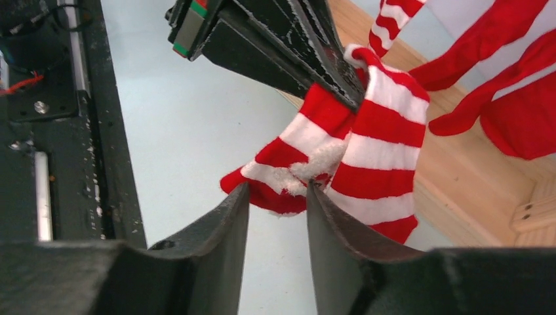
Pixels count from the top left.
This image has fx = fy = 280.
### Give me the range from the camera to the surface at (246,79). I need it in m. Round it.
Estimated at 0.46 m.

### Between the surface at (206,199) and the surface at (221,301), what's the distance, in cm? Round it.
Around 29 cm.

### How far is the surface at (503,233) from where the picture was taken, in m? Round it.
Looks like 0.43 m.

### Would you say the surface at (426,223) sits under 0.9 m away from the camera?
Yes

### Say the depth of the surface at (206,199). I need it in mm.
Looks like 356 mm.

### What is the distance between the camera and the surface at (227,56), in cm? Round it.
Depth: 13 cm.

